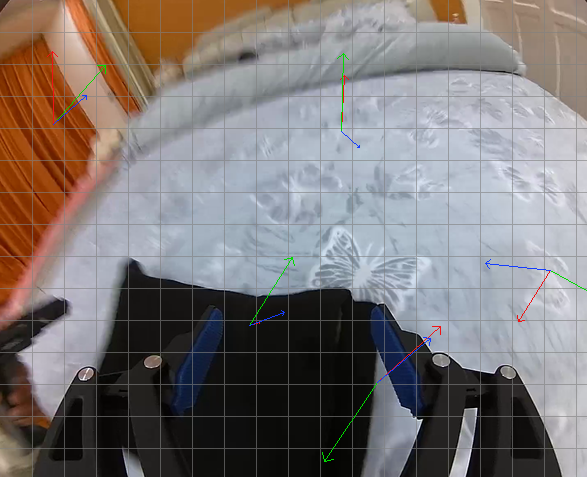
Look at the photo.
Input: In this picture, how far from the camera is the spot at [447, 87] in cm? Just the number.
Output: 46.3
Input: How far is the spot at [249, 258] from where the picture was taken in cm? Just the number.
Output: 29.2
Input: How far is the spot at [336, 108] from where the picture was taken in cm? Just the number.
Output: 52.9
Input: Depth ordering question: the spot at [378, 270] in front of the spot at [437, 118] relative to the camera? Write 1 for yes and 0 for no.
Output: 1
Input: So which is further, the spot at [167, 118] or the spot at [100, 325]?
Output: spot at [167, 118]
